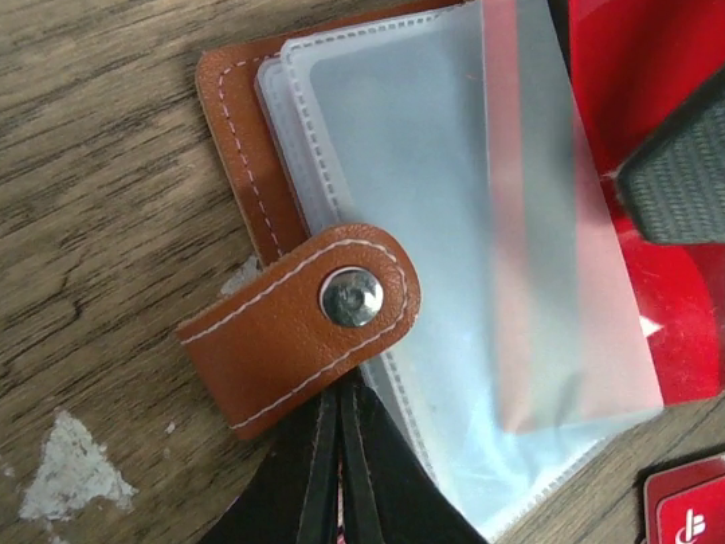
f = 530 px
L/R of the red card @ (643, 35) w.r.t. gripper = Right
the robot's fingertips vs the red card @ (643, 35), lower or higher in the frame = Lower
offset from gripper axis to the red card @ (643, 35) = Right 6 centimetres, then up 6 centimetres
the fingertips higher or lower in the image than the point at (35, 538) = Higher
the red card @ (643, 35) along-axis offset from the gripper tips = 3 centimetres
